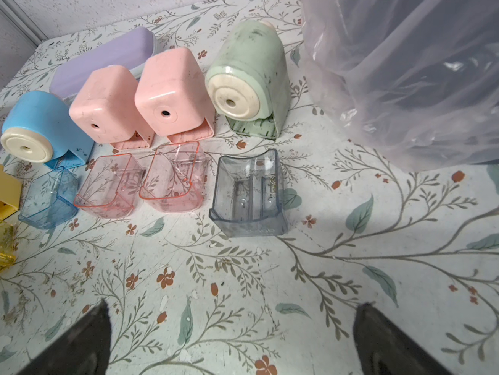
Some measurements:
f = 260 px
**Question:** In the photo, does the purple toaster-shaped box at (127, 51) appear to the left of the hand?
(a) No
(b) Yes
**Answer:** b

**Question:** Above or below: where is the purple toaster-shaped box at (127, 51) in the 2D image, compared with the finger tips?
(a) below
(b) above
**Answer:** b

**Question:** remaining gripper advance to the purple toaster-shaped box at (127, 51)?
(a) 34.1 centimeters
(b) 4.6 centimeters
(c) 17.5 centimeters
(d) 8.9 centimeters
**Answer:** a

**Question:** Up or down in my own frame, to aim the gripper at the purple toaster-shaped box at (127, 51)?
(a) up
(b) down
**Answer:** a

